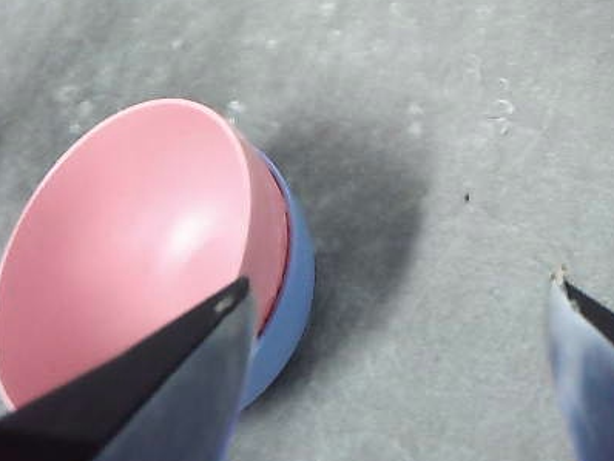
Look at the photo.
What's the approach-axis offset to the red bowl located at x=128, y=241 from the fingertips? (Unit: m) about 0.208 meters
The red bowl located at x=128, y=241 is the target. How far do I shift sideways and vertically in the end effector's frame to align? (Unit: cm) 14.1 centimeters left, 9.7 centimeters down
